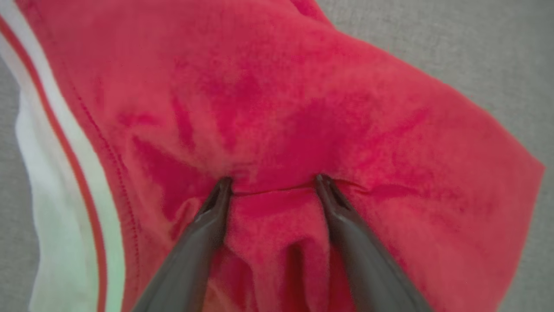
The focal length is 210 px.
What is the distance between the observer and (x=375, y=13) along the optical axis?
131mm

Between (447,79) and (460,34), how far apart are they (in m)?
0.037

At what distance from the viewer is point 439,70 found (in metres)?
0.134

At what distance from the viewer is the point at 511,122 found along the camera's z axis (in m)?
0.139

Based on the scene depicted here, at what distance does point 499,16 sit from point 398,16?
9.4 cm

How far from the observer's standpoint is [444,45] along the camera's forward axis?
0.136 meters

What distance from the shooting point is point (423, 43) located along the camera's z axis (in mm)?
134

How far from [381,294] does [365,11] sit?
0.147 m

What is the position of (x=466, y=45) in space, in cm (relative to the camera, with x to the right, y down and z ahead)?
(13.1, -7.2, 13.9)

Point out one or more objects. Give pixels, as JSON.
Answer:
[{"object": "garment", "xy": [281, 99]}]

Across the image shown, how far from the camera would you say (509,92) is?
14.2 centimetres

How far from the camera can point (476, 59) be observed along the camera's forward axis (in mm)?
140

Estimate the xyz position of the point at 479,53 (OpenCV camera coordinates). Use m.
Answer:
(0.142, -0.068, 0.141)

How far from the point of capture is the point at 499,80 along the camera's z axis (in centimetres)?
14.1
